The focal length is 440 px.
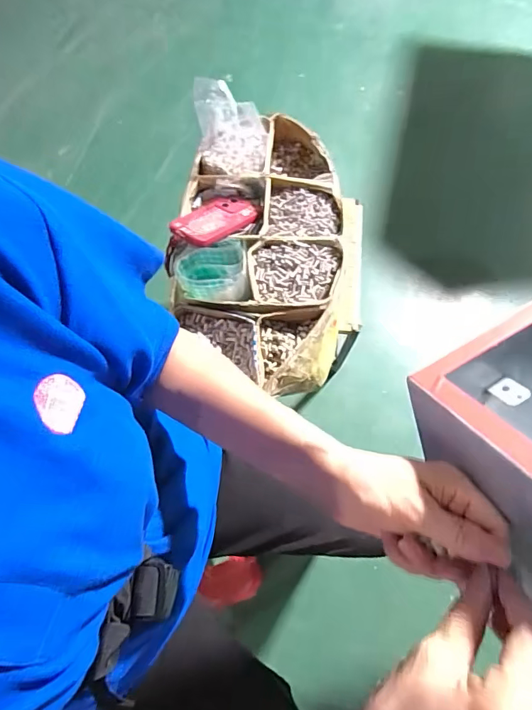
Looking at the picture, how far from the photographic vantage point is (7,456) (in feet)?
0.681

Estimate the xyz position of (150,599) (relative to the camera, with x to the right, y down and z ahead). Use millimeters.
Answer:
(-85, 178, 334)

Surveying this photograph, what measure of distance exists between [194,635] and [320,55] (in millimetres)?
1700

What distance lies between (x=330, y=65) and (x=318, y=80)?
0.204 ft

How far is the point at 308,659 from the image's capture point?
104.5 cm

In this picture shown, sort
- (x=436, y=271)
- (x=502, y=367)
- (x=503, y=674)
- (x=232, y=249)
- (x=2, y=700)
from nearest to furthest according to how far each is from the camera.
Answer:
(x=503, y=674) → (x=2, y=700) → (x=502, y=367) → (x=232, y=249) → (x=436, y=271)

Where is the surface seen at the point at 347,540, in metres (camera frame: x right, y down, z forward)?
(0.111, 0.246, 0.596)

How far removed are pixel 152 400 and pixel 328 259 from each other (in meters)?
0.468

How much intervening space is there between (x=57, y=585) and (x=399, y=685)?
0.585ft

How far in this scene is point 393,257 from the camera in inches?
54.26

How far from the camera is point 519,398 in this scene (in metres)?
0.332

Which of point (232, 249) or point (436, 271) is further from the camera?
point (436, 271)

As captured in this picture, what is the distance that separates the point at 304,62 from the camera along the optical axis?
1.488 metres

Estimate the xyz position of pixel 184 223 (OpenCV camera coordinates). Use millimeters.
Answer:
(-136, -224, 737)

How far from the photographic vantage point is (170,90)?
1.674 meters

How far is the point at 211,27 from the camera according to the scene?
153.2 cm

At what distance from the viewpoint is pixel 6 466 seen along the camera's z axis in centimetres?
20.7

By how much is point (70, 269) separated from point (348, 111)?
151.0cm

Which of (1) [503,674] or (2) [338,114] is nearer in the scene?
(1) [503,674]

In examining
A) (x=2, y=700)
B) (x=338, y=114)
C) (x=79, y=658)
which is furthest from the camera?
(x=338, y=114)

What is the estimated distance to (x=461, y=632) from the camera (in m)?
0.226

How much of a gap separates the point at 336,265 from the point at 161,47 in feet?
4.739
